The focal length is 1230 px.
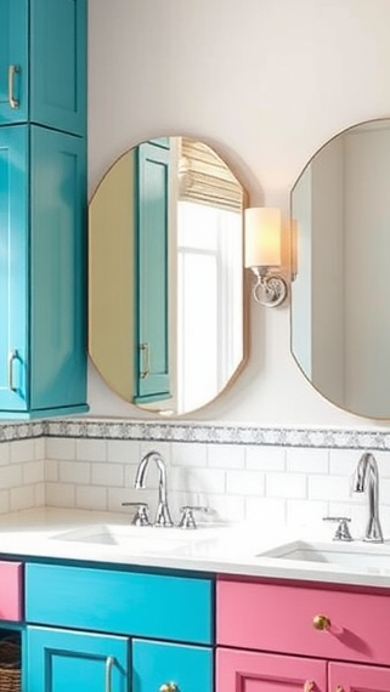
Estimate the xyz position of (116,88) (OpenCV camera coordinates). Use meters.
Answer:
(-0.26, -0.85, 4.08)

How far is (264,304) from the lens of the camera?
3.80 m

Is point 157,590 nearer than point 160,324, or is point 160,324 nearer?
point 157,590

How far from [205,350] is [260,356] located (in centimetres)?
18

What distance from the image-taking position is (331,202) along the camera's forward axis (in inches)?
145

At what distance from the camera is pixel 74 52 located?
404 cm

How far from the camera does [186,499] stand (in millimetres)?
3940

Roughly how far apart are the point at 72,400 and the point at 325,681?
1.37m

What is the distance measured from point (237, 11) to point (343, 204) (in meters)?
0.72

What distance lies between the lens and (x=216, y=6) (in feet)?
12.8

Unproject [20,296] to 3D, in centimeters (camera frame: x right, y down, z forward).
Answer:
(-54, -15, 377)

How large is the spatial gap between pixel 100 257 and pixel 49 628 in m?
1.24

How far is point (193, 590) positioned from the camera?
325 centimetres

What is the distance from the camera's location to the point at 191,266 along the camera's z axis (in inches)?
154

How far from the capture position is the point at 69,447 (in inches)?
166

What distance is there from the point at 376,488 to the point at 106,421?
1.03 m

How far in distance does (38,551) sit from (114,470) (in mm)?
687

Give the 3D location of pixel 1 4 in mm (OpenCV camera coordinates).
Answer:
(-593, -1047, 3816)

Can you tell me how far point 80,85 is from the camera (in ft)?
13.4

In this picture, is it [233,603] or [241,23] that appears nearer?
[233,603]
